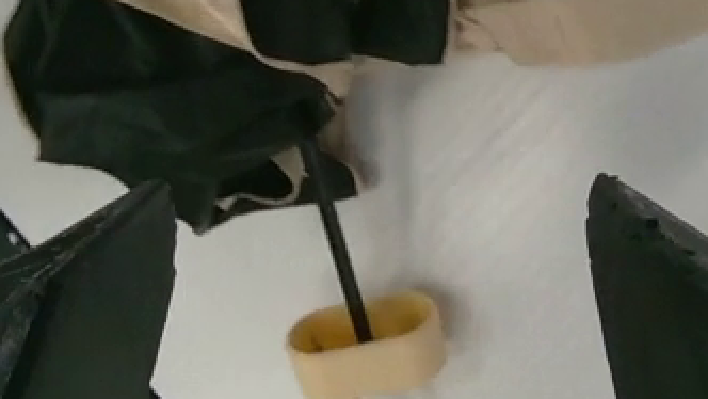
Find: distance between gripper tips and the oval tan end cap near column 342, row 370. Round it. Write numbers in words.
Seventeen centimetres

